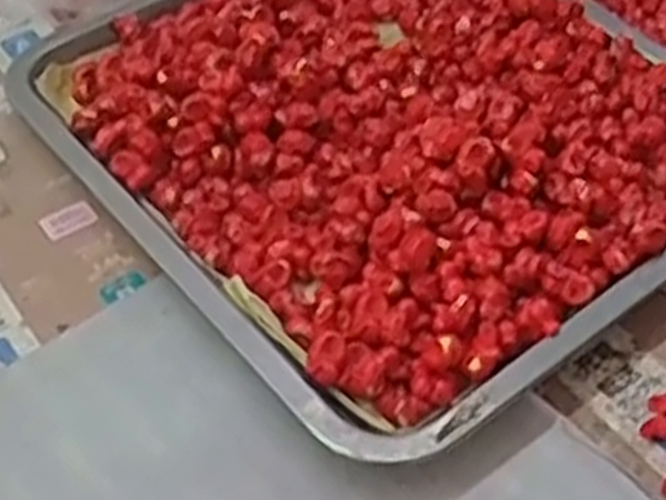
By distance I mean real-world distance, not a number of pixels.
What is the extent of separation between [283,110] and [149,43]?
0.08m

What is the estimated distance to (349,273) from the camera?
45.5 centimetres

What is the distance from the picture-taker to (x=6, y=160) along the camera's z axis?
0.54m

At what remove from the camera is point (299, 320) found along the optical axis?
450 millimetres

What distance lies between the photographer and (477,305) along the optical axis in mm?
432

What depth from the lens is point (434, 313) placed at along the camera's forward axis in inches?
17.25

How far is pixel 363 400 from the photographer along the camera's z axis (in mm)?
424

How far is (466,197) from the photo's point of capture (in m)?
0.47

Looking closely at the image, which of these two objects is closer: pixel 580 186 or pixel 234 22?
pixel 580 186

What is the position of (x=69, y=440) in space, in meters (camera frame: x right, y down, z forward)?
(-0.097, 0.070, 0.429)

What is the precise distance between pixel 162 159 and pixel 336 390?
0.479 ft

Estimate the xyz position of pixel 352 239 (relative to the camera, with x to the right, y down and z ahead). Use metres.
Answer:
(0.008, -0.005, 0.460)

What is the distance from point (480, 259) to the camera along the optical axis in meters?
0.44

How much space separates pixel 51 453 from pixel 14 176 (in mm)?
158

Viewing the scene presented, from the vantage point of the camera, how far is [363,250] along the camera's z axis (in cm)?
46.0

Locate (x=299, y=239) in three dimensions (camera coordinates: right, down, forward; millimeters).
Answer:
(-14, -5, 478)

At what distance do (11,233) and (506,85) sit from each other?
0.24 metres

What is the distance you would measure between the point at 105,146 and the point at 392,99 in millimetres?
133

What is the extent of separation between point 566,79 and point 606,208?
91 millimetres
